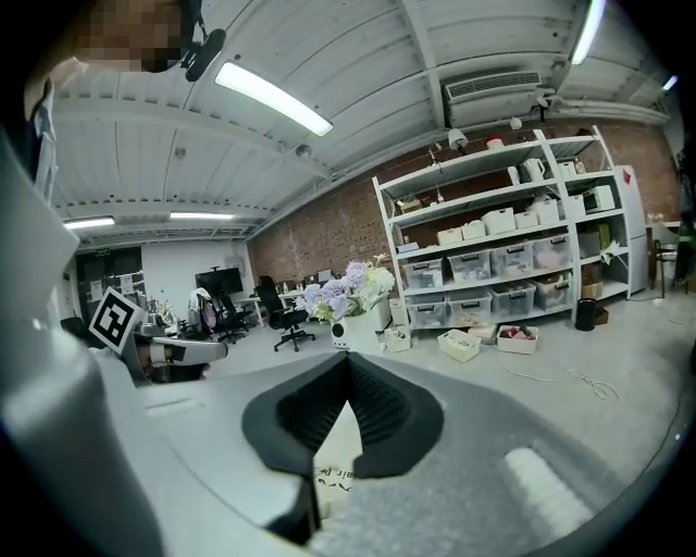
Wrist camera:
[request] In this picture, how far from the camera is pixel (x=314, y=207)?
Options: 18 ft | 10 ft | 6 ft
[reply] 10 ft
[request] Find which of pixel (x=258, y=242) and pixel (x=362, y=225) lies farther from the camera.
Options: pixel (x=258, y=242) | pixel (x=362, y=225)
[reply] pixel (x=258, y=242)
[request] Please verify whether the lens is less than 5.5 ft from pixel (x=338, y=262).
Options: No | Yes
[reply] No
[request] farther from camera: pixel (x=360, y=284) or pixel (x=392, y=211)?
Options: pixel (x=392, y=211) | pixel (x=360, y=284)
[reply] pixel (x=392, y=211)
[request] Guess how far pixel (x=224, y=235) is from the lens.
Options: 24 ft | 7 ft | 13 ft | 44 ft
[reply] 13 ft
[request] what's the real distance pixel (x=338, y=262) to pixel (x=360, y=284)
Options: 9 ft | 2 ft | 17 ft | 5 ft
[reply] 9 ft
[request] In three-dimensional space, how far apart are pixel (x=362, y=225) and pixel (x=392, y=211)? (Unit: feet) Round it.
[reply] 2 ft.
